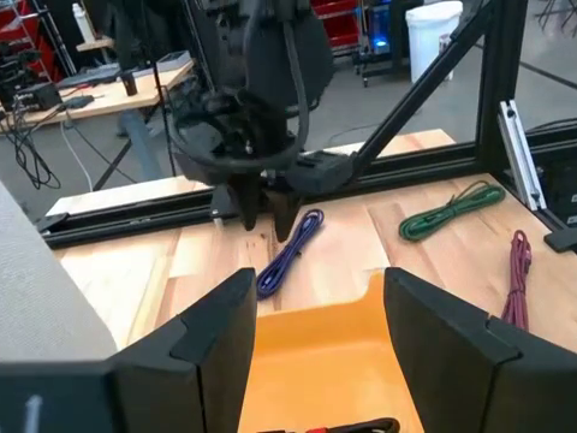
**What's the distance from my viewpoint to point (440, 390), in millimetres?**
76 mm.

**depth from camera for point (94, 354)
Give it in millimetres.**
167 mm.

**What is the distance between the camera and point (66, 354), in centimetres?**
15 cm.

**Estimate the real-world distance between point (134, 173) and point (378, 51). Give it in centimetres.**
277 cm.

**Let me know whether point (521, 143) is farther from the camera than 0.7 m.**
No.

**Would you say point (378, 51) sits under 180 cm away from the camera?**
No.

